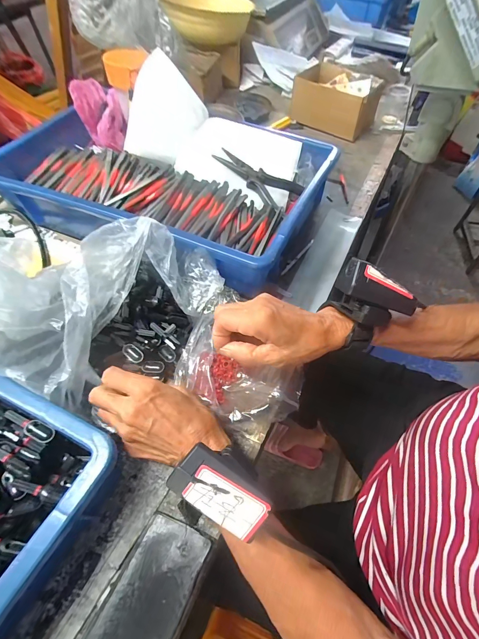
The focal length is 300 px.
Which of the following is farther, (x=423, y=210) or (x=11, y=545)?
(x=423, y=210)

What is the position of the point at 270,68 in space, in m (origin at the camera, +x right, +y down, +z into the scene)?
(0.076, -0.542, 0.752)

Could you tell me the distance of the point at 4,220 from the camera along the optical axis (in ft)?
1.66

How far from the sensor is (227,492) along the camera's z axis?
181 mm

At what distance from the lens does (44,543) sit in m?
0.19

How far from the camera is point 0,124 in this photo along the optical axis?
776mm

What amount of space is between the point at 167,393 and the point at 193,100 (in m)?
0.43

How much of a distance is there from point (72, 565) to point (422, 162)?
0.75m

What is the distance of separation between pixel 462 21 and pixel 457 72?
0.05m

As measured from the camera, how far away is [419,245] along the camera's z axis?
4.620 ft

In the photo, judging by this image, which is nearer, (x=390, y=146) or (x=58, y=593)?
(x=58, y=593)

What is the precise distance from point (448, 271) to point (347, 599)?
1.47 meters

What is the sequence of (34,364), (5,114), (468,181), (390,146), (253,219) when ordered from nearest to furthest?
1. (34,364)
2. (253,219)
3. (390,146)
4. (5,114)
5. (468,181)

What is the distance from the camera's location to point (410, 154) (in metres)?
0.57

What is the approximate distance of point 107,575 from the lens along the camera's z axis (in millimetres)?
227

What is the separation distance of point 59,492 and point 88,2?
0.75 metres

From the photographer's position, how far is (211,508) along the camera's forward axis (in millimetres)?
180

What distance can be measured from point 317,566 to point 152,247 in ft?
1.09

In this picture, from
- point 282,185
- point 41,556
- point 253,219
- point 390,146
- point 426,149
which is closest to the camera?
point 41,556

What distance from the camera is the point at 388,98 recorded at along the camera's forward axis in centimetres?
71.6

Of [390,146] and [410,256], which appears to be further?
[410,256]

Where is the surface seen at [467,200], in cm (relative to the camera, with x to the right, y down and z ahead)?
(124.7, -62.2, 162.5)

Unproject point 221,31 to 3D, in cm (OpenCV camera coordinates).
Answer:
(-2.8, -56.7, 70.4)
